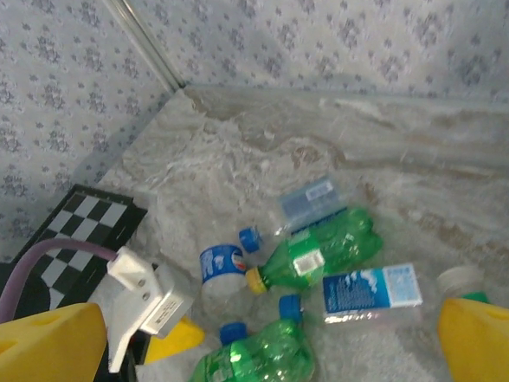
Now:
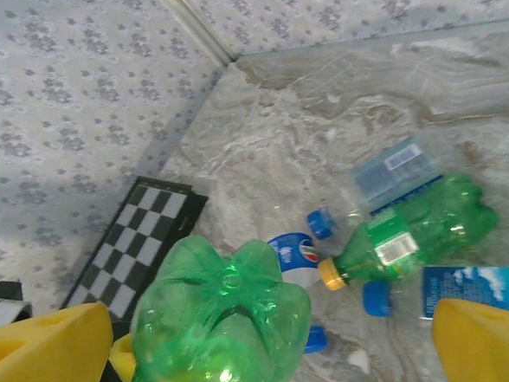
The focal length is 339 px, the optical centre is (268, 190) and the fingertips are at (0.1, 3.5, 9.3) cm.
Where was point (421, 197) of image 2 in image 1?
[330, 223]
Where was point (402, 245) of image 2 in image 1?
[314, 260]
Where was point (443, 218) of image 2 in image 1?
[345, 241]
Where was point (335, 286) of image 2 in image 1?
[258, 291]
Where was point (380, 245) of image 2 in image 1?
[297, 259]
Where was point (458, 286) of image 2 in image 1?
[347, 287]
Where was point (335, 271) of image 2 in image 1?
[259, 278]
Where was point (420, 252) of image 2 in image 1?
[326, 266]
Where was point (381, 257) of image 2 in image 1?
[297, 268]
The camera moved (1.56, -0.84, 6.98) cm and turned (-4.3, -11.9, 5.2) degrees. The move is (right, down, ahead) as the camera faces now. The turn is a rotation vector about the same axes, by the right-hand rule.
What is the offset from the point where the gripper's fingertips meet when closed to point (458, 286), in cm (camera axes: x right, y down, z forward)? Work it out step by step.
In image 1: (347, 287)
Lens distortion: small
Without the rotation = (347, 287) rotated by (4.3, 11.9, -5.2) degrees = (432, 255)
Disparity in y = 255 − 286 = -31 px
Pixels from centre = 255 − 190 = 65 px
Depth = (focal length × move down − pixels from centre × move ahead) / disparity = (339 × (-0.84) − 65 × 6.98) / (-31) = (-284.76 − 453.7) / (-31) = -738.46 / (-31) = 23.8 cm
Right of the camera ≈ 13.5 cm
Down from the camera ≈ 6.8 cm
Offset = (right, down, depth) − fingertips = (13.5, 6.8, 23.8) − (0.1, 3.5, 9.3) = (13.4, 3.3, 14.5) cm
Between the fingers? no
